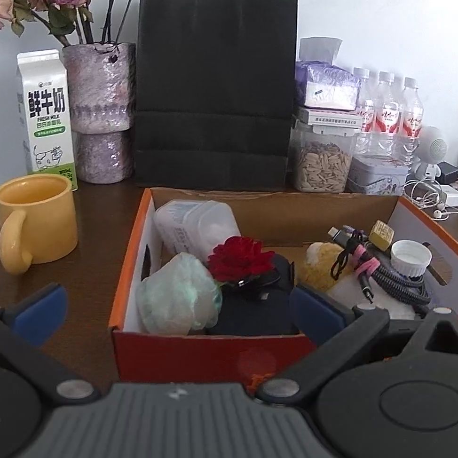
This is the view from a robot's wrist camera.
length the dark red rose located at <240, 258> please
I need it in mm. Roughly 51 mm.
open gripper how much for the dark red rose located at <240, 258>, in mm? Roughly 35 mm.
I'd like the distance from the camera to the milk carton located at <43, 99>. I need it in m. Roughly 0.484 m.
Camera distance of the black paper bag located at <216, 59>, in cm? Roughly 51.1 cm.
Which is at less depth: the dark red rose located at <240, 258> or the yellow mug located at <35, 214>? The dark red rose.
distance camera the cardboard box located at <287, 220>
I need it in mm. Roughly 403 mm.
